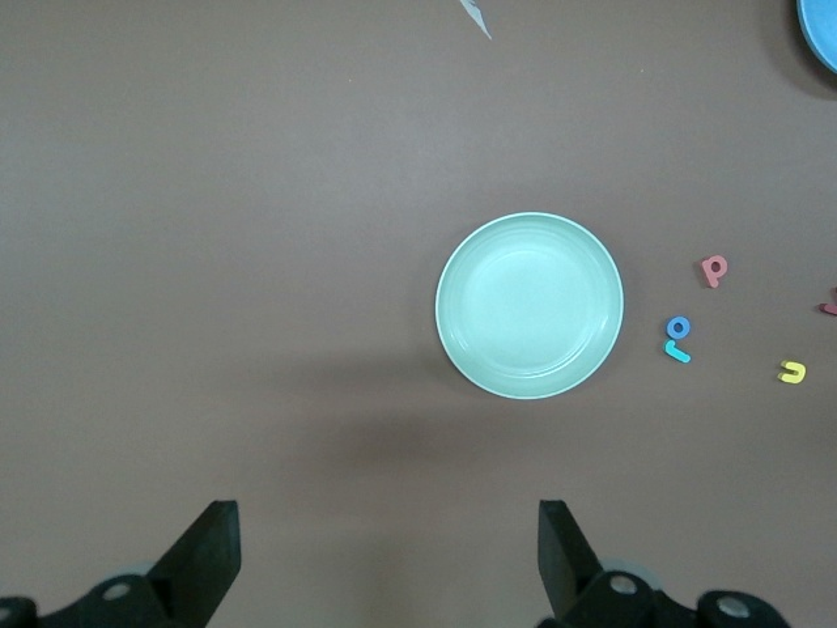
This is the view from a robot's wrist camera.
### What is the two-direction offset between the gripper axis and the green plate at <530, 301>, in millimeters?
126 to the right and 48 up

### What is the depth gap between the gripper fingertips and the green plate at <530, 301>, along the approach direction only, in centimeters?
39

